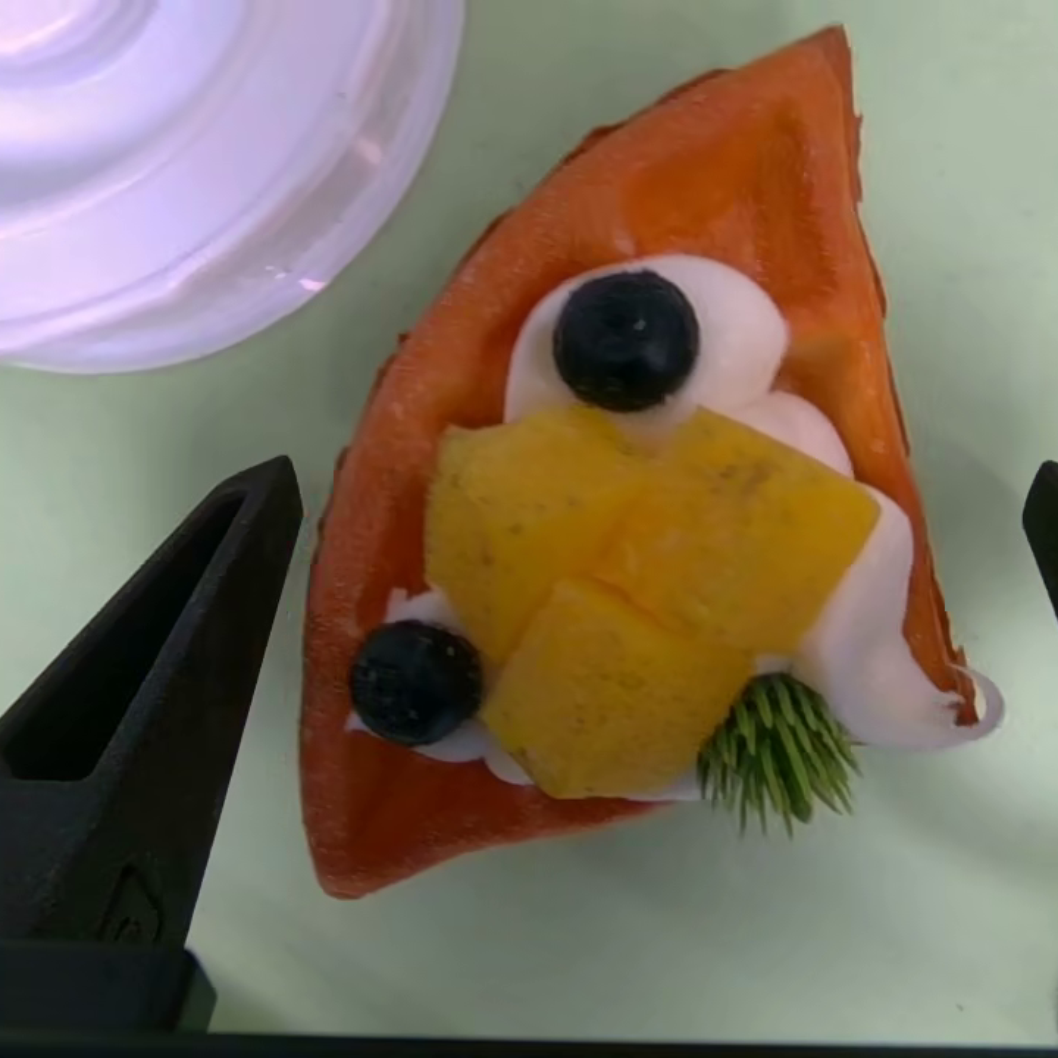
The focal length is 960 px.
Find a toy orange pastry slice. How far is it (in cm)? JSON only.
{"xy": [623, 531], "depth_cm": 8.3}
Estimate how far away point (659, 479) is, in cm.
8.3
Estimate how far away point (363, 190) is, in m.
0.127
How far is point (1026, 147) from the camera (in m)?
0.132
